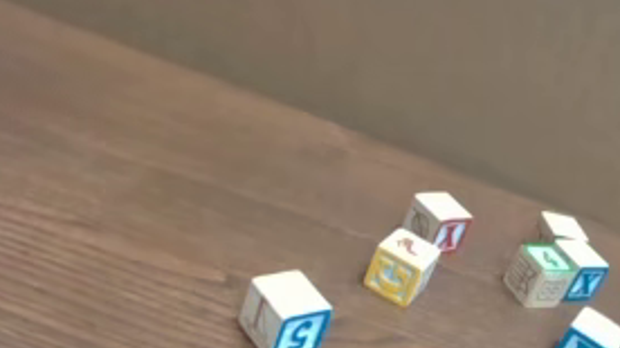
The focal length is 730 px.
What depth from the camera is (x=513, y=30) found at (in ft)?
1.89

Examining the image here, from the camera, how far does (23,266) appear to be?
1.197 feet

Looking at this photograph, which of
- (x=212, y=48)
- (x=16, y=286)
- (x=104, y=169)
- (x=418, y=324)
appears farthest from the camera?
(x=212, y=48)

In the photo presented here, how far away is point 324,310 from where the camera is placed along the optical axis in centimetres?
34.9

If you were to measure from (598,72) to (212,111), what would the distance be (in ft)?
1.00

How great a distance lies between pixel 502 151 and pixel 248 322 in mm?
337

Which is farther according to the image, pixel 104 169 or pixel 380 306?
pixel 104 169

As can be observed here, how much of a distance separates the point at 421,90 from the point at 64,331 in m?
0.38

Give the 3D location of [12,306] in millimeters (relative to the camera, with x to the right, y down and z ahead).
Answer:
(-132, 60, 339)

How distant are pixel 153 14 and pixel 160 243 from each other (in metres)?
0.30

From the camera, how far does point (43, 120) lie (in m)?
0.49

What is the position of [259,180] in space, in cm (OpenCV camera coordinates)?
(-3.2, 0.6, 50.4)

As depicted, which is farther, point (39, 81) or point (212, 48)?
point (212, 48)

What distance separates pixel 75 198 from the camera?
1.395 ft

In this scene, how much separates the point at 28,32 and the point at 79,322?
33.3 cm

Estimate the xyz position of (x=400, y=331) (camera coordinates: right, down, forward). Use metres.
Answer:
(0.052, 0.088, 0.402)

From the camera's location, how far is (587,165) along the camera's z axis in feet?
1.98

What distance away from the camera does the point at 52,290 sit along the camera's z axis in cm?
35.4

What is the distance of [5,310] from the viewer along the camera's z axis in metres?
0.34

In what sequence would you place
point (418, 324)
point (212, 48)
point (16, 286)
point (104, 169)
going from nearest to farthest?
1. point (16, 286)
2. point (418, 324)
3. point (104, 169)
4. point (212, 48)

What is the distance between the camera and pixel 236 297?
1.274 feet

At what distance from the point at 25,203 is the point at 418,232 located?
9.30 inches

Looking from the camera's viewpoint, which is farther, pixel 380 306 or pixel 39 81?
pixel 39 81
